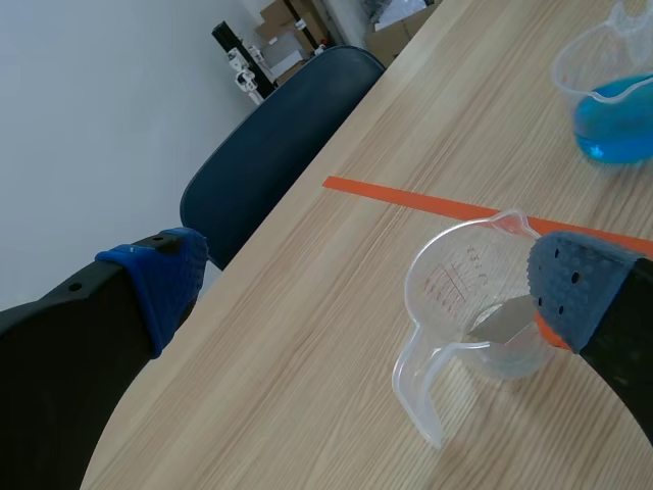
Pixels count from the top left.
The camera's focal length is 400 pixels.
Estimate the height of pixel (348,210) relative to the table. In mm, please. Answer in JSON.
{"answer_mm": 0}

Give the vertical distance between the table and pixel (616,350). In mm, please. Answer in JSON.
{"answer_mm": 205}

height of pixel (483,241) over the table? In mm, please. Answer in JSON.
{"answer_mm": 72}

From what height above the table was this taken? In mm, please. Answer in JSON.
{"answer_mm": 301}

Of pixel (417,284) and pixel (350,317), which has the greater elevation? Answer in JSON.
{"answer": "pixel (417,284)"}

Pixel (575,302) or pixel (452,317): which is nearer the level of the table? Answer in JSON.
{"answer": "pixel (452,317)"}

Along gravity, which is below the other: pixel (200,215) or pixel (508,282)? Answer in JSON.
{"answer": "pixel (508,282)"}

